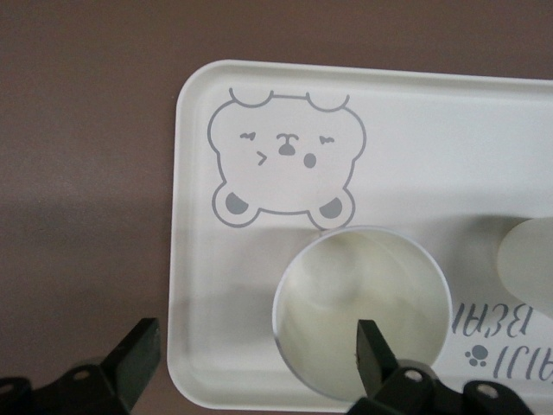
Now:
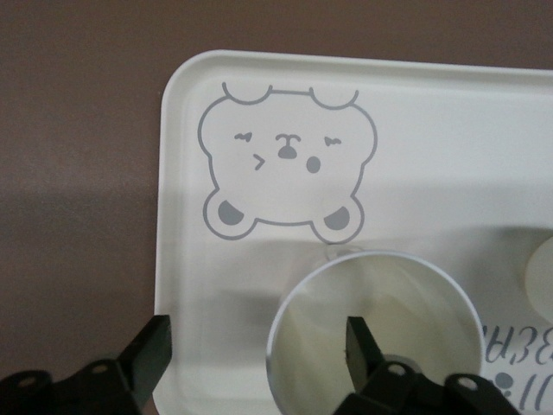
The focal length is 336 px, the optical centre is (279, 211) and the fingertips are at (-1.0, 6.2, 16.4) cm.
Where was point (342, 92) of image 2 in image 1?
[335, 96]
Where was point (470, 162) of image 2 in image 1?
[449, 159]
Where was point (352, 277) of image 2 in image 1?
[344, 259]
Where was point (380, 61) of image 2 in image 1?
[368, 70]
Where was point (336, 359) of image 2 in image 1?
[334, 333]
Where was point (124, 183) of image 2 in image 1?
[141, 177]
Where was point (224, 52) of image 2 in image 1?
[231, 61]
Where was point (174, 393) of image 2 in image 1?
[186, 367]
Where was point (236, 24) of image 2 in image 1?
[241, 37]
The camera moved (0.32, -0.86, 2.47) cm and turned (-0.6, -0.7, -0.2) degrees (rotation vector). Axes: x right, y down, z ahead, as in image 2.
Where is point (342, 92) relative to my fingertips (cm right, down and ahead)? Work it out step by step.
In image 1: (335, 96)
Lens distortion: small
With the camera's turn undone = (335, 96) rotated by (0.6, 0.7, 0.2) degrees = (340, 92)
Parallax in x = 340 - 342 = -2 px, too small to triangulate
Depth ~ 19.4 cm
Right of the camera = (x - centre x) * depth / focal length = (342 - 279) * 19.4 / 336 = 3.6 cm
Down from the camera = (y - centre y) * depth / focal length = (92 - 211) * 19.4 / 336 = -6.9 cm
Offset = (right, down, depth) - fingertips = (3.6, -6.9, 19.4) - (-1.0, 6.2, 16.4) = (4.6, -13.1, 3.0) cm
Between the fingers? no
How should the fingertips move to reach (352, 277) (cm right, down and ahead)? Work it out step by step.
In image 1: (344, 259)
Lens distortion: small
With the camera's turn undone = (344, 259) rotated by (0.6, 0.7, 0.2) degrees = (348, 256)
Parallax in y = 256 - 277 = -21 px
Pixels from centre = 256 - 211 = 45 px
Depth = (focal length * move down - pixels from centre * move ahead) / parallax = (336 * (-0.86) - 45 * 2.47) / (-21) = (-288.96 - 111.15) / (-21) = -400.11 / (-21) = 19.1 cm
Right of the camera = (x - centre x) * depth / focal length = (352 - 279) * 19.1 / 336 = 4.1 cm
Down from the camera = (y - centre y) * depth / focal length = (277 - 211) * 19.1 / 336 = 3.8 cm
Offset = (right, down, depth) - fingertips = (4.1, 3.8, 19.1) - (-1.0, 6.2, 16.4) = (5.1, -2.4, 2.7) cm
Between the fingers? no
